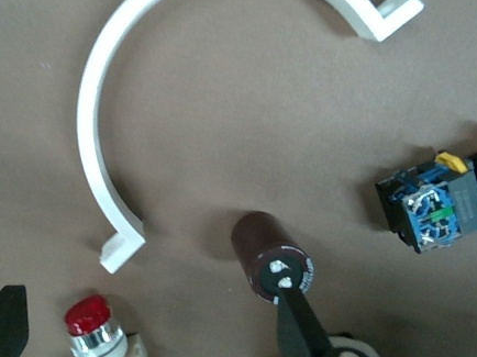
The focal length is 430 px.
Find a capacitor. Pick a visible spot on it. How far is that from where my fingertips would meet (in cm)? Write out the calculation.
Where the fingertips would meet: pixel (152, 311), depth ≈ 16.4 cm
Capacitor: pixel (275, 261), depth ≈ 19.6 cm
Ahead = object depth - fingertip depth = 19.6 - 16.4 = 3.2 cm
Right of the fingertips ≈ 5.4 cm
Down from the fingertips ≈ -1.1 cm
Distance = √(ahead² + right² + down²) = √(3.2² + 5.4² + (-1.1)²) = 6.4 cm
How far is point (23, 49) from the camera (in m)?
0.21
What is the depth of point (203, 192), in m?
0.23
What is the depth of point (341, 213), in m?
0.24
